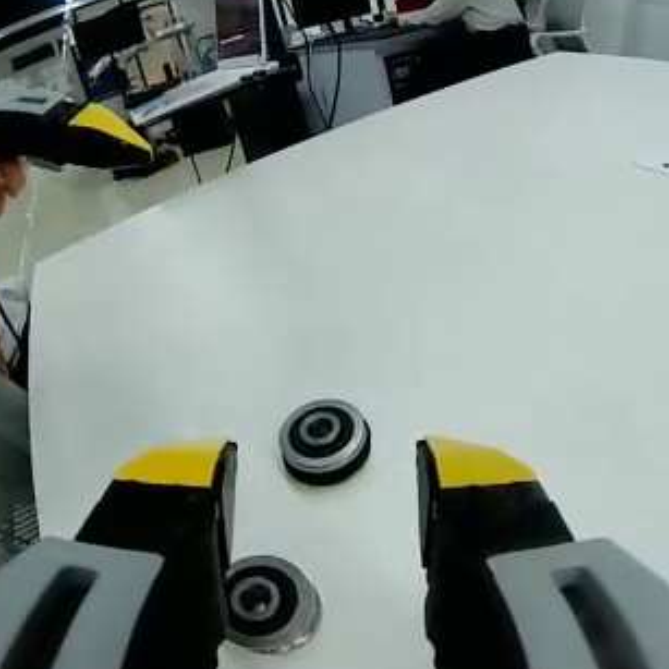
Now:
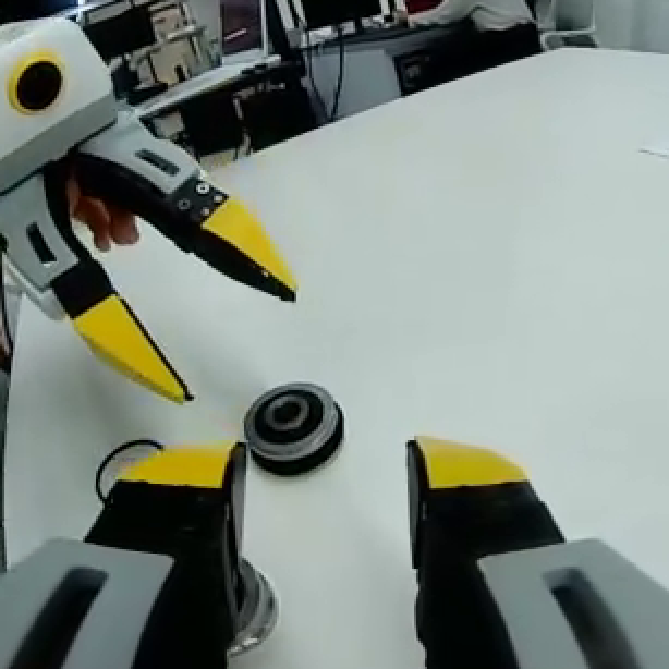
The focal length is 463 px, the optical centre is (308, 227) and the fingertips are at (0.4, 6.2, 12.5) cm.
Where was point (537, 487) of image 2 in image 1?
[545, 487]
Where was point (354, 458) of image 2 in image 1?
[383, 472]
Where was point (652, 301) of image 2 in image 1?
[645, 315]
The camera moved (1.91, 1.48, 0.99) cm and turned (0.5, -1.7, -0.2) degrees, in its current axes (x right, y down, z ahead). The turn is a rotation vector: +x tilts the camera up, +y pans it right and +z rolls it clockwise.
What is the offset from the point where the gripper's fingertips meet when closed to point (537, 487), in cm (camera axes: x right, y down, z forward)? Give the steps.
Match in image 1: (545, 487)
Lens distortion: too large to triangulate
Depth ≈ 13.9 cm
Right of the camera ≈ 8.6 cm
Down from the camera ≈ 9.8 cm
Offset = (right, down, depth) - fingertips = (8.6, 9.8, 13.9) - (0.4, 6.2, 12.5) = (8.2, 3.6, 1.4) cm
Between the fingers? no
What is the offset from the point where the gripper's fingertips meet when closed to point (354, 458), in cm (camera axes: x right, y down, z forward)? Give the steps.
Match in image 1: (383, 472)
Lens distortion: too large to triangulate
Depth ≈ 17.9 cm
Right of the camera ≈ 1.9 cm
Down from the camera ≈ 9.9 cm
Offset = (right, down, depth) - fingertips = (1.9, 9.9, 17.9) - (0.4, 6.2, 12.5) = (1.5, 3.7, 5.4) cm
Between the fingers? no
